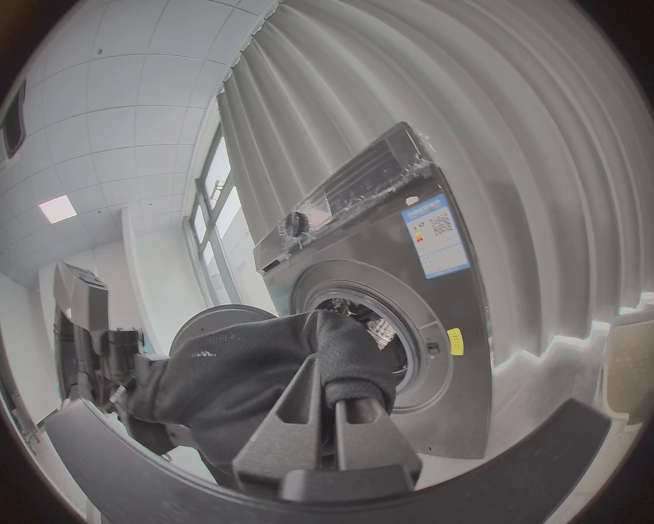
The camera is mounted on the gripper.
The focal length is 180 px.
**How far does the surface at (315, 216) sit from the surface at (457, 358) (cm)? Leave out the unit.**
37.8

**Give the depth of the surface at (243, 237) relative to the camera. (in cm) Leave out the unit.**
207.7

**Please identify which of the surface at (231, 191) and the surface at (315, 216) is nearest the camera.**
surface at (315, 216)

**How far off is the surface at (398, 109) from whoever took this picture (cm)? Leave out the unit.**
51.0

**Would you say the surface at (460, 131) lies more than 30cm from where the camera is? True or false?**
True

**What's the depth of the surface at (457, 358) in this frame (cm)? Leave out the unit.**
23.7

